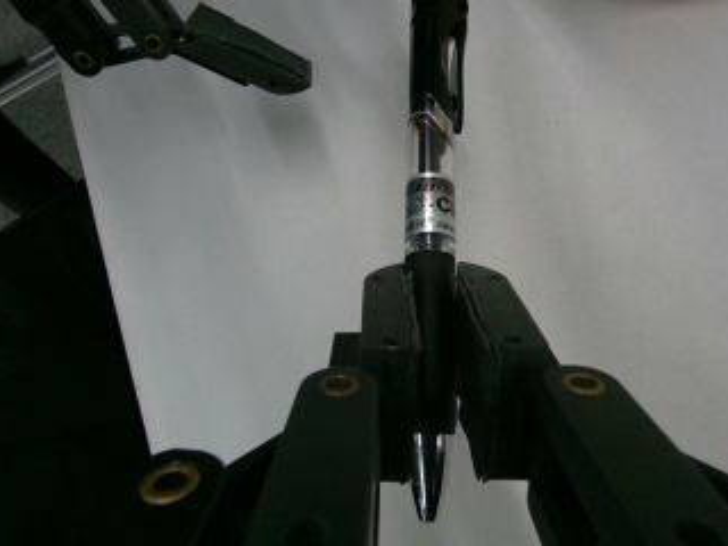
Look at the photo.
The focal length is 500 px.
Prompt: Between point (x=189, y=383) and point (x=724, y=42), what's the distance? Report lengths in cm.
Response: 22.4

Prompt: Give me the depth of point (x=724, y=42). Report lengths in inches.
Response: 6.5

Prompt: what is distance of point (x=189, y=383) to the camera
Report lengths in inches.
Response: 7.1

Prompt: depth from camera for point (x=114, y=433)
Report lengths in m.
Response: 0.236

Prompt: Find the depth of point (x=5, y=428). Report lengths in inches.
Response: 8.5

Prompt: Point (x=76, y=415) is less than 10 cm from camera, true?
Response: No.

